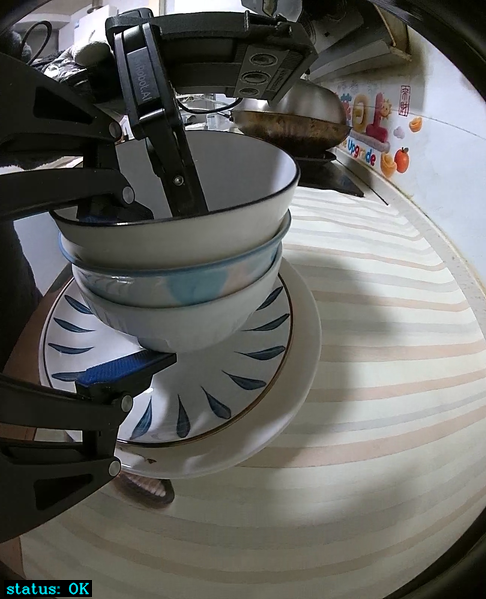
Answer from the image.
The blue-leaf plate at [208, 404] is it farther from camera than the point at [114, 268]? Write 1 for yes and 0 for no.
1
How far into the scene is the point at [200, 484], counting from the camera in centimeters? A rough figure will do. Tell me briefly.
About 10 centimetres.
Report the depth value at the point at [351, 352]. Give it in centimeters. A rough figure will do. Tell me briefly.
I'd say 17 centimetres.
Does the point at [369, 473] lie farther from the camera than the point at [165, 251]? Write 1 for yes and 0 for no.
1
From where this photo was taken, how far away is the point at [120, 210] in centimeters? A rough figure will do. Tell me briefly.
It's roughly 7 centimetres from the lens.
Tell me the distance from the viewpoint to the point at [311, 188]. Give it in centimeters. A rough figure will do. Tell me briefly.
It's roughly 41 centimetres from the lens.
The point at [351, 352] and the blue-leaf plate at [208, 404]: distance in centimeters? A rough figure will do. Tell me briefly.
Close to 12 centimetres.
